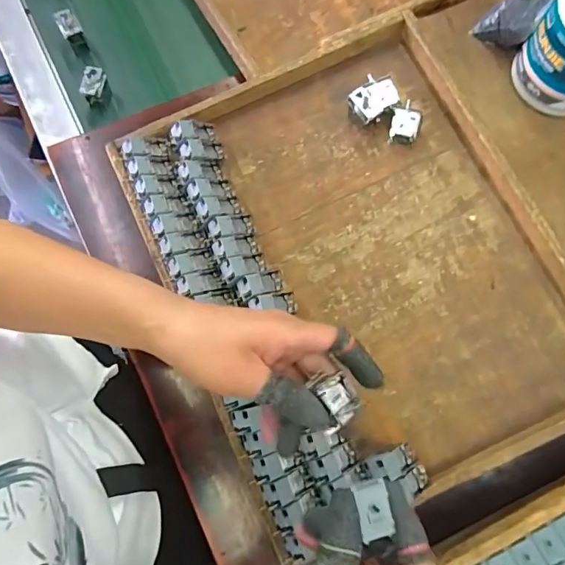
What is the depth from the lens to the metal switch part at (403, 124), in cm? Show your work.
Edge pixels: (409, 99), (408, 144)
True size across the line of sight ≈ 5.2 cm
Size in the image = sqrt((409 - 408)^2 + (144 - 99)^2) = 45 px
Focal length ≈ 440 px
Distance from the camera = focal length * true size / size in the image = 440 * 5.2 / 45 = 50.8 cm
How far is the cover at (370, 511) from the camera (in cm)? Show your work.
Edge pixels: (366, 480), (380, 539)
True size across the line of sight ≈ 3.6 cm
Size in the image = sqrt((380 - 366)^2 + (539 - 480)^2) = 61 px
Distance from the camera = focal length * true size / size in the image = 440 * 3.6 / 61 = 26.0 cm
